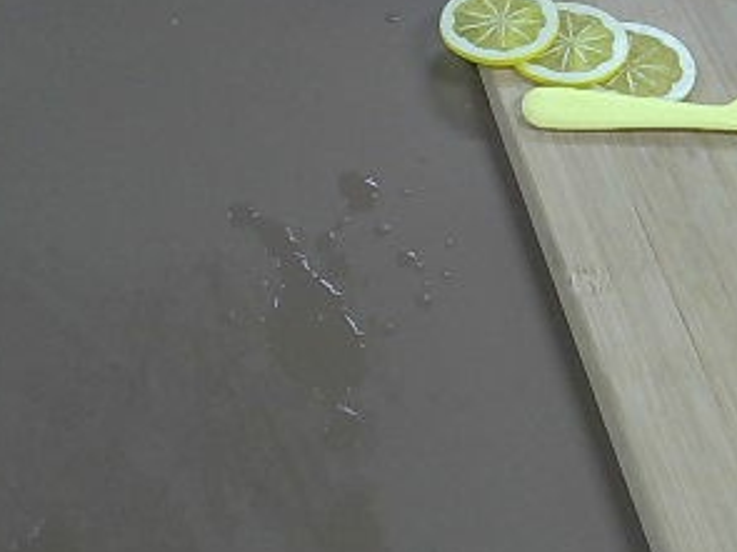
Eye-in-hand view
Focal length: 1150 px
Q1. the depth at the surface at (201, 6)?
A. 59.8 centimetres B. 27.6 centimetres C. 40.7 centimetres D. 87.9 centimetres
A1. A. 59.8 centimetres

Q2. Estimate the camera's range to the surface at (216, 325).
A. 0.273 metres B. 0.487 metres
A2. B. 0.487 metres

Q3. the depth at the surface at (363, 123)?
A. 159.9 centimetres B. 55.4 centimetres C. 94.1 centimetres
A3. B. 55.4 centimetres

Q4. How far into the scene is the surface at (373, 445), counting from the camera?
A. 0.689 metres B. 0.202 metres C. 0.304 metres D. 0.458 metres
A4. D. 0.458 metres

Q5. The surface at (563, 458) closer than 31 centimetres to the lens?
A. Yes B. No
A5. B. No

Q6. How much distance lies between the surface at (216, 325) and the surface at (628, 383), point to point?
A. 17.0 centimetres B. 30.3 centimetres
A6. A. 17.0 centimetres

